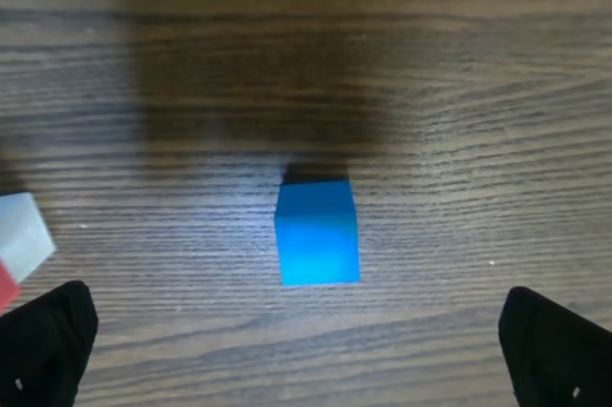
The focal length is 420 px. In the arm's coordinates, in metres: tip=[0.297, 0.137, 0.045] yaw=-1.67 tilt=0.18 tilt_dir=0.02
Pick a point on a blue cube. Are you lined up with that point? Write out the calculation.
Blue cube: pixel (315, 220)
Spot straight below the gripper: (299, 240)
Error right in the image ≈ 0.005 m
Error up in the image ≈ 0.008 m
Image right, in the arm's axes = (cos(yaw), sin(yaw)) = (cos(-1.67), sin(-1.67)) = (-0.099, -0.995)
Image up, in the arm's axes = (-sin(yaw), cos(yaw)) = (0.995, -0.099)
Move = error right × image right + error up × image up = 0.005 × (-0.099, -0.995) + 0.008 × (0.995, -0.099) = (0.007, -0.006) m
New position = tip + move = (0.297, 0.137) + (0.007, -0.006) = (0.304, 0.131) m
Distance to move = √(0.007² + (-0.006)²) = 0.009 m
Lined up (within 0.02 m)? 0.009 < 0.02, so yes
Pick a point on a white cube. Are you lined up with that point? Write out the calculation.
White cube: pixel (5, 215)
Spot straight below the gripper: (299, 240)
Error right in the image ≈ -0.102 m
Error up in the image ≈ 0.000 m
Image right, in the arm's axes = (cos(yaw), sin(yaw)) = (cos(-1.67), sin(-1.67)) = (-0.099, -0.995)
Image up, in the arm's axes = (-sin(yaw), cos(yaw)) = (0.995, -0.099)
Move = error right × image right + error up × image up = -0.102 × (-0.099, -0.995) + 0.000 × (0.995, -0.099) = (0.010, 0.101) m
New position = tip + move = (0.297, 0.137) + (0.010, 0.101) = (0.307, 0.238) m
Distance to move = √(0.010² + 0.101²) = 0.101 m
Lined up (within 0.02 m)? 0.101 ≥ 0.02, so no
